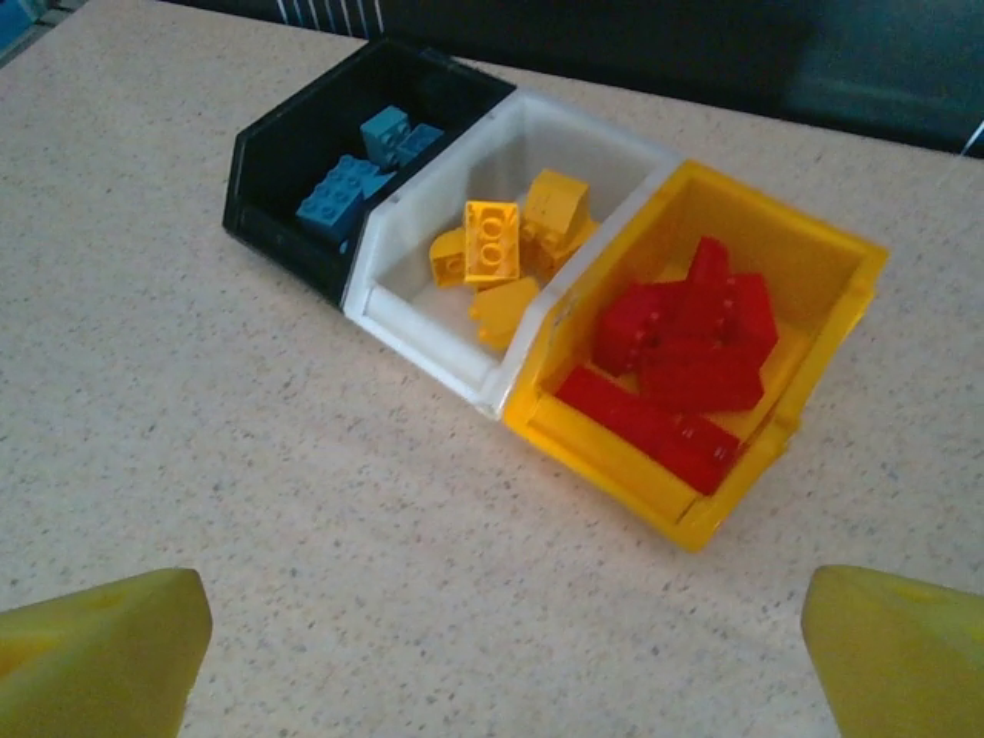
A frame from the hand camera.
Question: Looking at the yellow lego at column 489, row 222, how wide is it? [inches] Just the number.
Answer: 1.2

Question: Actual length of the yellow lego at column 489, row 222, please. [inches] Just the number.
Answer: 2.0

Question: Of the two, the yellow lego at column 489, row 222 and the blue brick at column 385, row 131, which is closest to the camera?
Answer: yellow lego

